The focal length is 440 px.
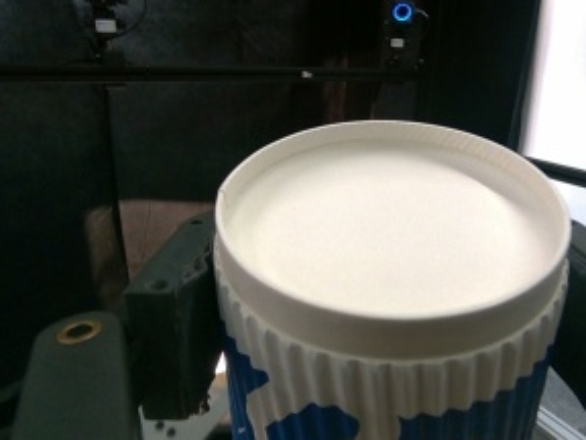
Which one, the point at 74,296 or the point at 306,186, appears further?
the point at 74,296

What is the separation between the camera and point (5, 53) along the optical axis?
1034mm

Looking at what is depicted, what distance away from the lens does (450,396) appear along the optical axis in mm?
59

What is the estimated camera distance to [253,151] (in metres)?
1.41

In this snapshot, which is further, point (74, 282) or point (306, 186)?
point (74, 282)

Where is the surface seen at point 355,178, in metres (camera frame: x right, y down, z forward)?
(0.013, -0.008, 0.088)

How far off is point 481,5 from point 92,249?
4.554 feet

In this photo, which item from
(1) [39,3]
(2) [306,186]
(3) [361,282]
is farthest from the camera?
(1) [39,3]

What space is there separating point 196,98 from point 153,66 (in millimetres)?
170

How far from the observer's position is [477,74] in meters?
1.40

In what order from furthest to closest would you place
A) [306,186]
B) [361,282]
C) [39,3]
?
[39,3]
[306,186]
[361,282]

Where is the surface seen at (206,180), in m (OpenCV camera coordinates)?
(-0.257, -0.121, 1.372)

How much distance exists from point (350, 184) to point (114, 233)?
131.9 centimetres

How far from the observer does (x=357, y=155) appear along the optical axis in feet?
0.31

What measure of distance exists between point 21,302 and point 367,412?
1384 mm

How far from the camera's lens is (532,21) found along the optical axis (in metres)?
1.23

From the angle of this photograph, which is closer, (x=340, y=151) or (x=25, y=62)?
(x=340, y=151)

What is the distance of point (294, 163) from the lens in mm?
93

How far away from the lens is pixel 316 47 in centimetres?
136.1

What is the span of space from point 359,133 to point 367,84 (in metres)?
1.50

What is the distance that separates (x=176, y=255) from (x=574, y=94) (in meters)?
1.74

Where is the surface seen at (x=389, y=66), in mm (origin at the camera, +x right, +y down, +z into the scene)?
(330, -522, 1465)

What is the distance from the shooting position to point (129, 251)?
134.3 cm
